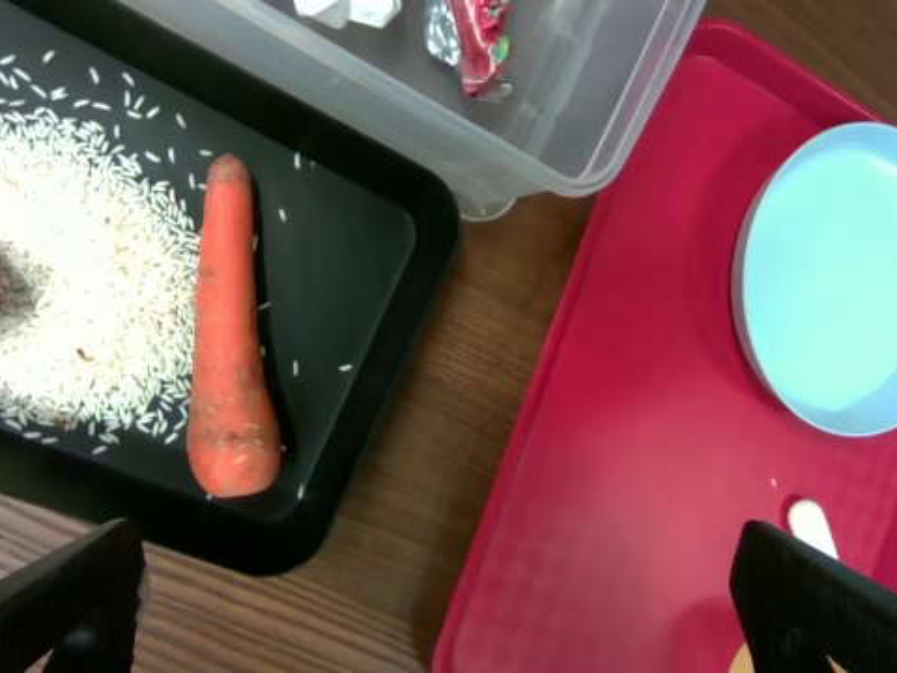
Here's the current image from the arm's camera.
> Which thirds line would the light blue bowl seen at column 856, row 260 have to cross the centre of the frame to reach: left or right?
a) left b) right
a
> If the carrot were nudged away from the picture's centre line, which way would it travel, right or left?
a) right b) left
b
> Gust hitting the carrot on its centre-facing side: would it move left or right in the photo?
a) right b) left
b
